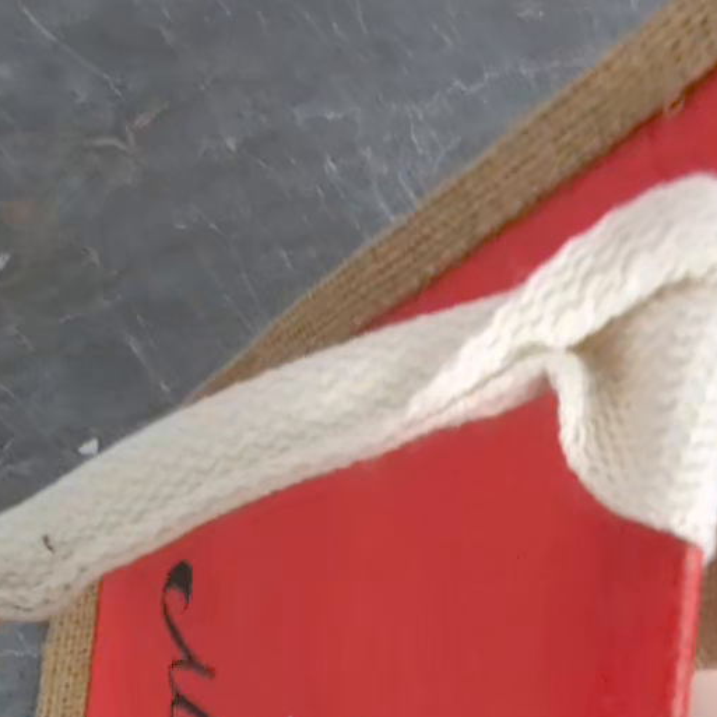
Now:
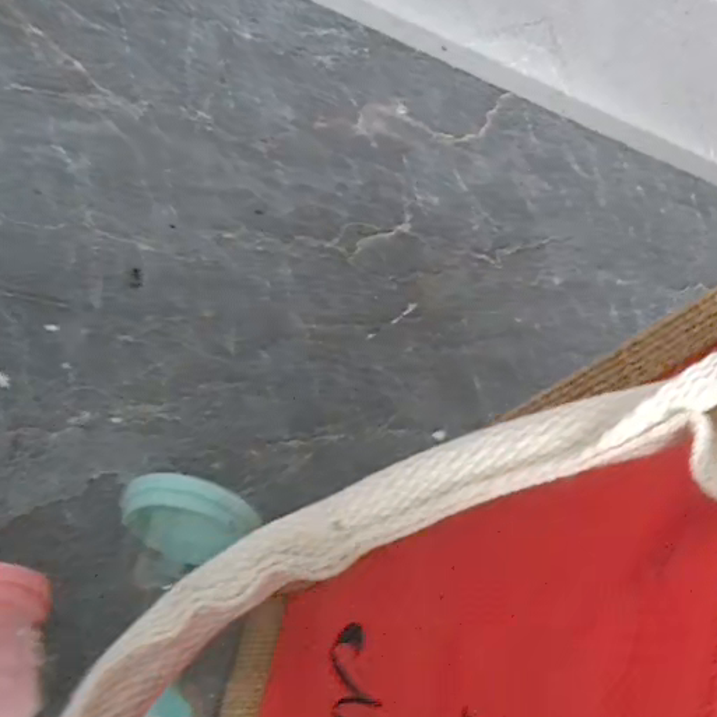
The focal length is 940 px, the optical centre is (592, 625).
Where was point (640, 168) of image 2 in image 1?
out of view
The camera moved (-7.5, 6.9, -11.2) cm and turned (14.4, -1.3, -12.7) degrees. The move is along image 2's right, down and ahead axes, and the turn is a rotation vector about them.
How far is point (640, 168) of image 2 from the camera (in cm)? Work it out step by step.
Same point in image 1: out of view, so can't triangulate
Depth by eye: about 56.0 cm
